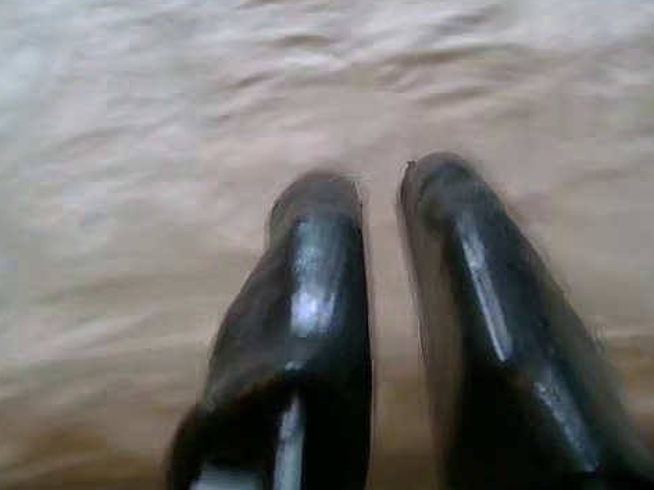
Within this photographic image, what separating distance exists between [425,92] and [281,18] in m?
0.184

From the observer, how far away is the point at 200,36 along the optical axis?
0.511m

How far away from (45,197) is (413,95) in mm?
283

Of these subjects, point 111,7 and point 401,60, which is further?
point 111,7

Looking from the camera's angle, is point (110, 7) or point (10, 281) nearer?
point (10, 281)

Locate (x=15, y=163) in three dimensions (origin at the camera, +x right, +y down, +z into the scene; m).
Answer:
(-0.242, -0.064, 0.458)

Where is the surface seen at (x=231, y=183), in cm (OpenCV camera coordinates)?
(-6.7, -4.3, 40.2)

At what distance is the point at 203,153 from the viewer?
430 mm

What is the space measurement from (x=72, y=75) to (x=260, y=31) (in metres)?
0.166

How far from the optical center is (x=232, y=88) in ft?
1.545

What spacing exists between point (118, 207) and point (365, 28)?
9.30 inches

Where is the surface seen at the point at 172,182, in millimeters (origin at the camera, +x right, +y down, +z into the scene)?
(-111, -45, 418)

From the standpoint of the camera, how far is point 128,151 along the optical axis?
1.473ft

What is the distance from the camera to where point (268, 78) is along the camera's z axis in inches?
18.54

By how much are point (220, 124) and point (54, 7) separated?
245mm

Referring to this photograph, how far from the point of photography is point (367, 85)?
421 mm

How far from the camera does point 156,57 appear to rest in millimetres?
504

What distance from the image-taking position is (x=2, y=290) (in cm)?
39.6

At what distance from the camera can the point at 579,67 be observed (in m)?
0.377

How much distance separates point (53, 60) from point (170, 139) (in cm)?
15.8
